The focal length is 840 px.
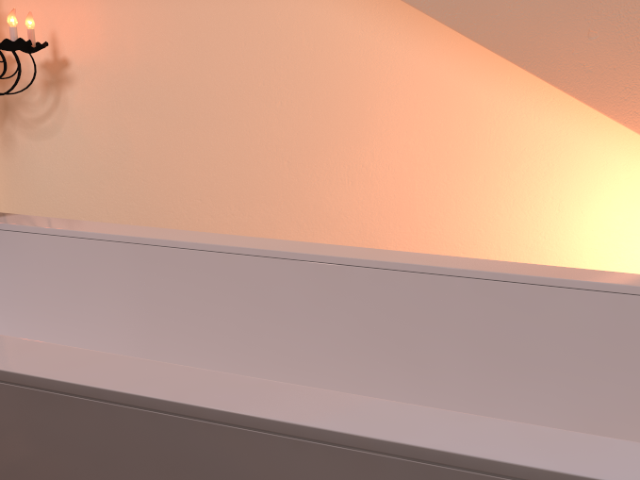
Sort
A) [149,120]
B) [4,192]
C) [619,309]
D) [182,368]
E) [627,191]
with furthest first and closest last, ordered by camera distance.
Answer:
[4,192] → [149,120] → [627,191] → [619,309] → [182,368]

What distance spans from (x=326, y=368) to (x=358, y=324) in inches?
4.5

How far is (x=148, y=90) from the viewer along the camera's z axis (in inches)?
135

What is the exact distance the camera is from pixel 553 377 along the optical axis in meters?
1.43

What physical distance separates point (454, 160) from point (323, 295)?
1.54 meters

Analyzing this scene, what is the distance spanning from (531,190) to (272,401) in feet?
7.18

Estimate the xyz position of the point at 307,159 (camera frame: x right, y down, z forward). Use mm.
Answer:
(-46, -305, 3215)

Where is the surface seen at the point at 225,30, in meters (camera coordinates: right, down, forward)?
(-0.36, -0.80, 3.25)

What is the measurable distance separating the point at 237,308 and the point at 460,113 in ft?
5.12

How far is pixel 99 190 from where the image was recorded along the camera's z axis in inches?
143

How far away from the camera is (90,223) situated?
6.08 ft

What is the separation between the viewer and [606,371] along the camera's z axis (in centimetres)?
139

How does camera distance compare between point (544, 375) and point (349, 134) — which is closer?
point (544, 375)

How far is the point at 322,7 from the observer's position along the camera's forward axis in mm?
3076

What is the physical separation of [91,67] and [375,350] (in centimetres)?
242

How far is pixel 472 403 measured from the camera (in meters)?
1.49

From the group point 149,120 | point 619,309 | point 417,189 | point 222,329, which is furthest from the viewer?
point 149,120

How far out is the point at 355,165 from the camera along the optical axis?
10.3ft

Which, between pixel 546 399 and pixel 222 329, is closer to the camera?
pixel 546 399

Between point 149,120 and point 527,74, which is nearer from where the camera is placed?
point 527,74

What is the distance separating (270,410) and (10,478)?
381 mm

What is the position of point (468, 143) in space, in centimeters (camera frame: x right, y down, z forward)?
(53, -34, 295)

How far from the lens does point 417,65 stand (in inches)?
117
